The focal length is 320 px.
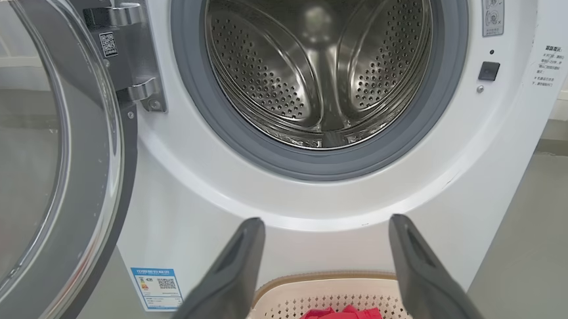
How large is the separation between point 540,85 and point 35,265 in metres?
0.532

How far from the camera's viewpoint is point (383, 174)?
43.7cm

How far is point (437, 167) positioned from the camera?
42.0 cm

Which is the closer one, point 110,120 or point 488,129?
point 110,120

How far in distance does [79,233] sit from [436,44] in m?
0.399

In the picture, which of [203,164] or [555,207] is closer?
[203,164]

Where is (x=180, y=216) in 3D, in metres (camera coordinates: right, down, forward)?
(-0.141, 0.081, 0.471)

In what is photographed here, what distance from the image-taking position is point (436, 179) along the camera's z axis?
425 mm

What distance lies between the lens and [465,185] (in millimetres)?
412

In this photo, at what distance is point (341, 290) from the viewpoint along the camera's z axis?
506 mm

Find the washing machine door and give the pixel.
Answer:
(2, 157)

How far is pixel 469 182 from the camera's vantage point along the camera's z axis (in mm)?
409

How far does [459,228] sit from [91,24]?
511 mm

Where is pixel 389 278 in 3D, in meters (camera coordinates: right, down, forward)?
(0.168, 0.192, 0.486)

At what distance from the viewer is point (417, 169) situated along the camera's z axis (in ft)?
1.397

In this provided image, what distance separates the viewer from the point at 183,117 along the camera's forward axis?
0.415m

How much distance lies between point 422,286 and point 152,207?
1.485 ft
